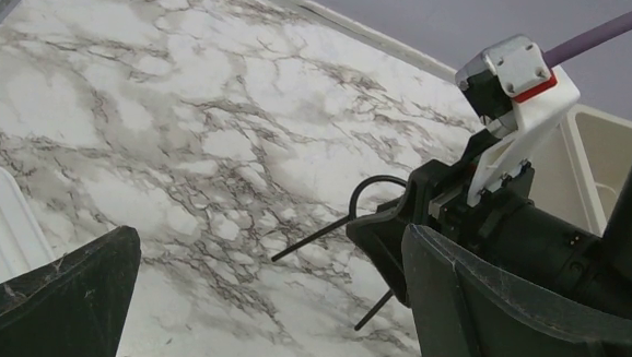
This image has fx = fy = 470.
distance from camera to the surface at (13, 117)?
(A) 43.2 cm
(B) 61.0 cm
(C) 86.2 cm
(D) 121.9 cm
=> A
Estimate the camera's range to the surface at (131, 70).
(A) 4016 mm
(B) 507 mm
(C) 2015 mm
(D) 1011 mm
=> B
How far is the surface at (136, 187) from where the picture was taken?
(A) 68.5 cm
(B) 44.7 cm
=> B
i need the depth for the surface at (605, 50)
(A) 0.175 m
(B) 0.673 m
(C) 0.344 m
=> B
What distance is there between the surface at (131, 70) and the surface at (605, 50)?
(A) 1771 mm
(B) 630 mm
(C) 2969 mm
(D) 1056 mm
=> B
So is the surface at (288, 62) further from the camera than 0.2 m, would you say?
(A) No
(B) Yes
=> B
